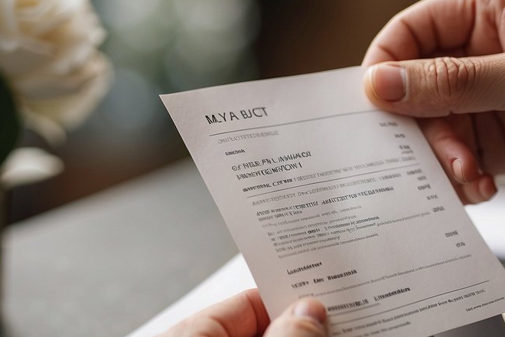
the white paper card at pixel (x=340, y=209) len ... 16.5 cm
the white paper card at pixel (x=340, y=209) grasp width ... 10.6 cm
